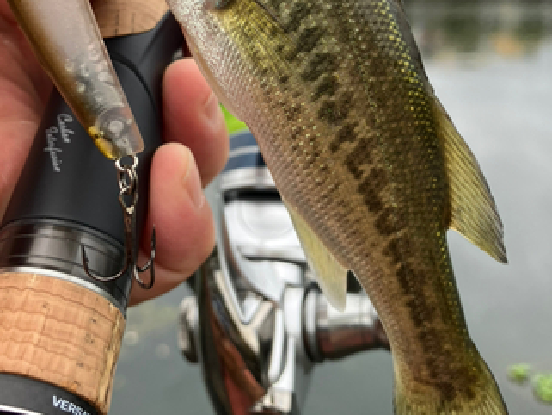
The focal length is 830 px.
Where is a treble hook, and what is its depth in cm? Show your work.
Position in the image: (129, 231)
Edges: (133, 155), (141, 288)
Size in pixels = √((141 - 133)² + (288 - 155)²) = 133 px
Physical size ≈ 2.5 cm
Distance = focal length · physical size / size in pixels = 830 · 2.5 / 133 = 15.6 cm
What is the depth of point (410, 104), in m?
0.167
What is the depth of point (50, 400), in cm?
13.2
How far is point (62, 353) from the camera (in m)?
0.139
